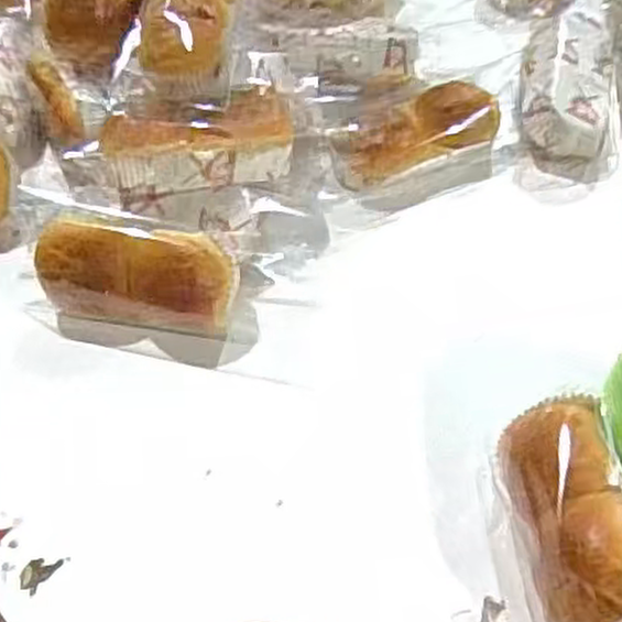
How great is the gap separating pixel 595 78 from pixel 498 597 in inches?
17.14

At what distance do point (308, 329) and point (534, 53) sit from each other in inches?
12.95

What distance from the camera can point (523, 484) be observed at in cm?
46.3

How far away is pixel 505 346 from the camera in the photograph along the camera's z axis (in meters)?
0.581

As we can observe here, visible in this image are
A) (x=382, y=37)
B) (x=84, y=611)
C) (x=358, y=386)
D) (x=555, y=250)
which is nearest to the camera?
(x=84, y=611)

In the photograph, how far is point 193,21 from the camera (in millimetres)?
620

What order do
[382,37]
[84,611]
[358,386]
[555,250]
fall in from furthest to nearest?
[382,37], [555,250], [358,386], [84,611]

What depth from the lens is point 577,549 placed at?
0.425 m

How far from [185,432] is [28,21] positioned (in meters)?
0.456

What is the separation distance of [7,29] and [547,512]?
0.631m

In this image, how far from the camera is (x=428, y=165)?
68.8 centimetres

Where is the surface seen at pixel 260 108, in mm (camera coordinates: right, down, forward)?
(-38, -150, 629)

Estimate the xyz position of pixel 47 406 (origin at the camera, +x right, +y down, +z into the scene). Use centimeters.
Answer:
(-17.9, 6.5, 57.3)

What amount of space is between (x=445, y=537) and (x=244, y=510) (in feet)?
0.398

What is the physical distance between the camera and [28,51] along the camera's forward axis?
748mm

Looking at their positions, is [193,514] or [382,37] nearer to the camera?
[193,514]

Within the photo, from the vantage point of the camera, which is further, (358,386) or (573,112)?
(573,112)

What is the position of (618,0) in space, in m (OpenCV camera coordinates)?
(0.273, -0.276, 0.759)

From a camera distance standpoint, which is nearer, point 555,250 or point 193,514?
point 193,514

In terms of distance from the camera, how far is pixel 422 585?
18.76 inches

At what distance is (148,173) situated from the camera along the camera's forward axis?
58.9 cm

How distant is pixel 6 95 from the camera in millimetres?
720

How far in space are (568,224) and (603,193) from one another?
48 mm
